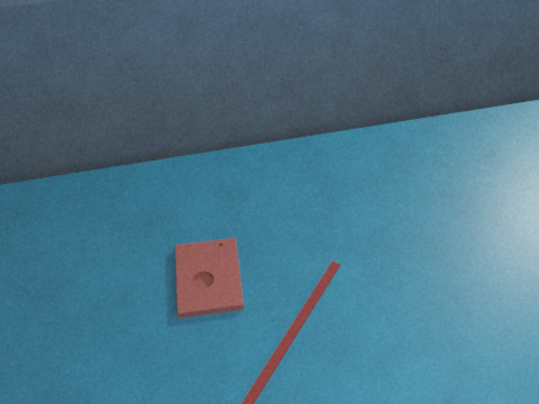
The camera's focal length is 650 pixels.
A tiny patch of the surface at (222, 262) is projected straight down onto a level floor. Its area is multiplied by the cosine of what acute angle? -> 0°
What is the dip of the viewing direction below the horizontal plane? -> 48°
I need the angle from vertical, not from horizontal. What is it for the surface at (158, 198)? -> 90°
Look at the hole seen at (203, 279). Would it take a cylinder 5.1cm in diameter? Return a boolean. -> false
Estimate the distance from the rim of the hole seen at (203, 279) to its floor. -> 0.8cm
